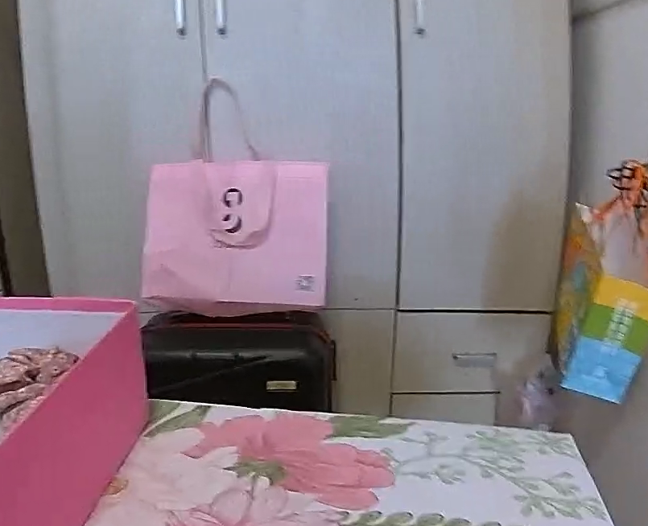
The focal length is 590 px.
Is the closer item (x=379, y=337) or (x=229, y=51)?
(x=229, y=51)

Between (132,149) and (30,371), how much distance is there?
76.6cm

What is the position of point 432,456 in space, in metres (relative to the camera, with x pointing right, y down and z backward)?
(0.089, 0.149, -0.454)

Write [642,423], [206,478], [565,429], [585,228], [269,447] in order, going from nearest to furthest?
1. [206,478]
2. [269,447]
3. [642,423]
4. [585,228]
5. [565,429]

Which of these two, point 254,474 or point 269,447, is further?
point 269,447

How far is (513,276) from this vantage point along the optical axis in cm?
119.5

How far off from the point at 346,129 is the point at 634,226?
1.749 feet

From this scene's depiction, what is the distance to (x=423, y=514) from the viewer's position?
38.2 cm

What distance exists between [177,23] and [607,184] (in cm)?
81.2

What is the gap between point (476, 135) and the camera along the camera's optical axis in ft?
3.66

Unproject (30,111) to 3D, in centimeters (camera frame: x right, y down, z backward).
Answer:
(-54.7, -32.3, -104.6)

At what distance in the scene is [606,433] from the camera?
3.010 feet

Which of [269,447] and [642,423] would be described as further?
[642,423]

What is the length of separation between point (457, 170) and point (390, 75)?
218mm

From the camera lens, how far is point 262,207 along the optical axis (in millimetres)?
1024

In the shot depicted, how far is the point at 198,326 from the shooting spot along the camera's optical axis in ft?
3.37

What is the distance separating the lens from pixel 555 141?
112.3 cm

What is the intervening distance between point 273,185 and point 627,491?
76.6 centimetres

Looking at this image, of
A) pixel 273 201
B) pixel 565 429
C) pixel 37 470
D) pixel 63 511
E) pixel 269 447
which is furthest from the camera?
pixel 565 429

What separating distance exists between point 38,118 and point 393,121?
0.67 metres

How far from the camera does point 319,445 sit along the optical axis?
0.46 m

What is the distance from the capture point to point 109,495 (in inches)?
15.20

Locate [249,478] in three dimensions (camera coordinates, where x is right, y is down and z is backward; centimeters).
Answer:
(-5.4, 15.7, -41.6)
